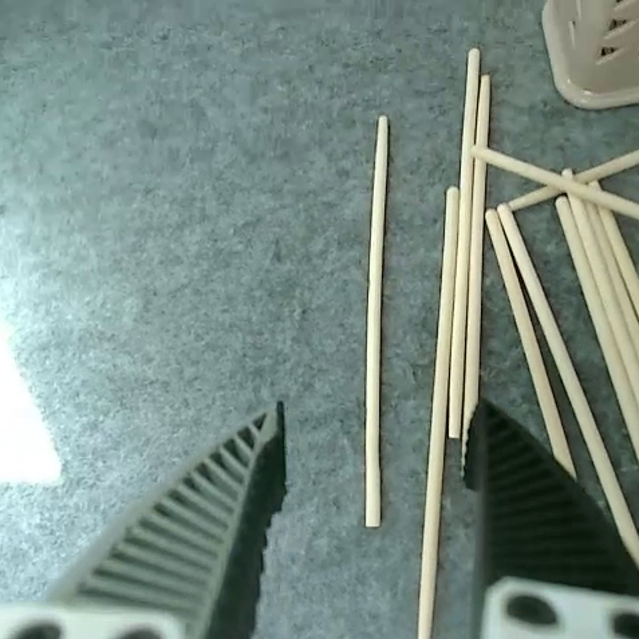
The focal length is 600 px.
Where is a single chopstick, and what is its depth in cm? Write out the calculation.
Pixel: (374, 295)
Edge pixels: (371, 527), (379, 117)
Apparent size = √((379 - 371)² + (527 - 117)²) = 410 px
Real size ≈ 19.2 cm
Depth = focal length × real size / apparent size = 600 × 19.2 / 410 = 28.1 cm
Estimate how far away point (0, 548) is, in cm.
27.5
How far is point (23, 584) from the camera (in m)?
0.268
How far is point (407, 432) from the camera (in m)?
0.253
